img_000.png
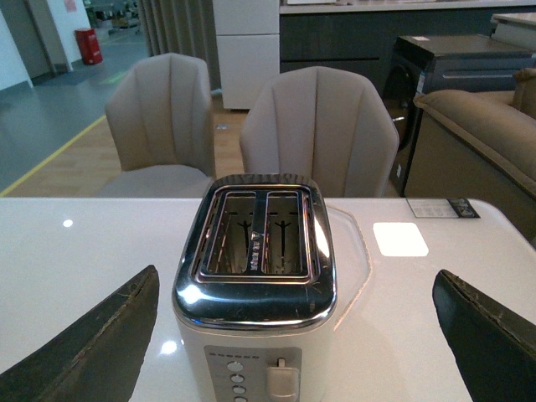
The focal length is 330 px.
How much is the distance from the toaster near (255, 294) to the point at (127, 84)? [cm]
About 135 cm.
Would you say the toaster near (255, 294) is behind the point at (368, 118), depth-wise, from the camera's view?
No.
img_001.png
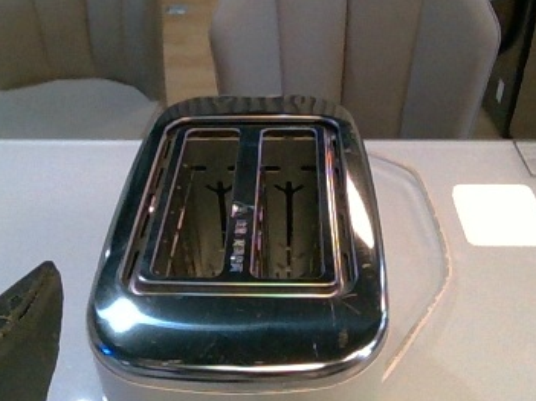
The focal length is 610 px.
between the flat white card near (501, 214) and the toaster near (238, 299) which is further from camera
The flat white card.
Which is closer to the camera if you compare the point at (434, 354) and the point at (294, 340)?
The point at (294, 340).
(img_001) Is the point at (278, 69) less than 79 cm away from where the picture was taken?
No.
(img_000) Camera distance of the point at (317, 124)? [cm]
About 113 cm.
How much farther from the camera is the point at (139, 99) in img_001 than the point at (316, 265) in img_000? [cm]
113 cm.
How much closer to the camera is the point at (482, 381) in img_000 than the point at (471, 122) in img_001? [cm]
102 cm.
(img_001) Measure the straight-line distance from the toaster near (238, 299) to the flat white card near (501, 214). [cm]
About 45 cm.
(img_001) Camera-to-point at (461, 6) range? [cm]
About 102 cm.
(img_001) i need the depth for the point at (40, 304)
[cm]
About 9 cm.
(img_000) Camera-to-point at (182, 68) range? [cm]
About 135 cm.
